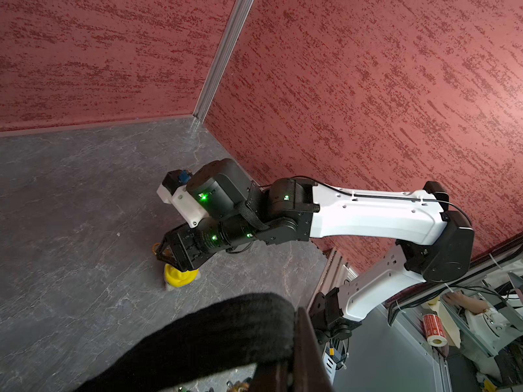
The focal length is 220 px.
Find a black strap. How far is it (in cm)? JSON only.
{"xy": [241, 332], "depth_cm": 7.2}
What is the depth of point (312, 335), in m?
0.076
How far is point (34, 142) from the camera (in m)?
0.458
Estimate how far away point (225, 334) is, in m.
0.072
